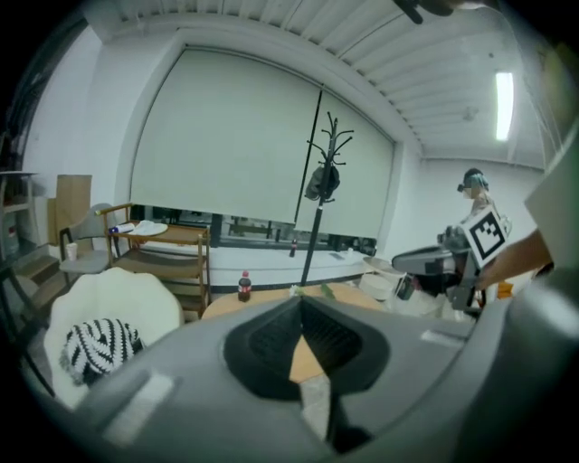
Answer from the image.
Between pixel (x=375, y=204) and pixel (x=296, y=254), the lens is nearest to pixel (x=296, y=254).
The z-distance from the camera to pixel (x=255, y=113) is 1.07 m.
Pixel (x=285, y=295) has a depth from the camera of 0.73 m.
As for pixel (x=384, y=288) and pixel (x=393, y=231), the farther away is pixel (x=393, y=231).
